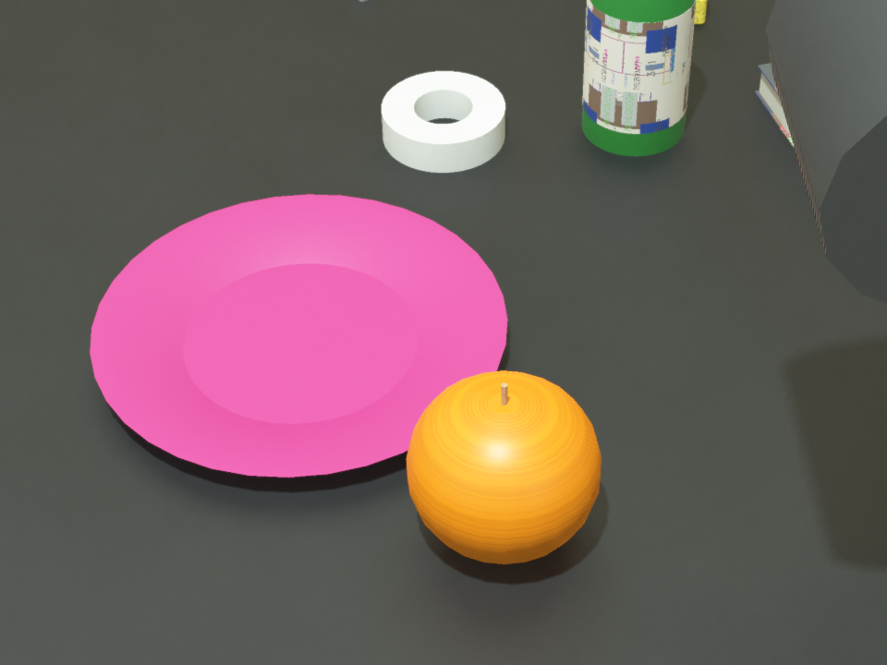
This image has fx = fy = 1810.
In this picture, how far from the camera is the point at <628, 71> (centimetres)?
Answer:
93.5
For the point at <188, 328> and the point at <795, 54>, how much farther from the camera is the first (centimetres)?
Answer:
26.8
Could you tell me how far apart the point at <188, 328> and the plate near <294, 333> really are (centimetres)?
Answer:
5.2
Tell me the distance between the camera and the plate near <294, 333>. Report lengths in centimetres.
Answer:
86.7
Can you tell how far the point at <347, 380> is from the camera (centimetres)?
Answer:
84.3
